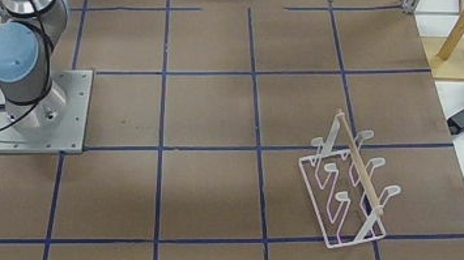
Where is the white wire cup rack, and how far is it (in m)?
(339, 178), 1.139 m
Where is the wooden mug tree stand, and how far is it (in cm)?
(450, 55), 139.4 cm
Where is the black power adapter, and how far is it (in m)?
(456, 122), 1.284 m
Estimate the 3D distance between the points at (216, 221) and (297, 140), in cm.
29.5
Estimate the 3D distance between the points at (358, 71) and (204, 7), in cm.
48.6
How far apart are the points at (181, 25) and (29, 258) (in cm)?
76.4
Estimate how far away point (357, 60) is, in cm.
131.2
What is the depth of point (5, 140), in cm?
117.7
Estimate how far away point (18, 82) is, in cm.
105.7
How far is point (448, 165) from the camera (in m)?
1.15
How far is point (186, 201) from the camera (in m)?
1.11
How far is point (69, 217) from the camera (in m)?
1.09
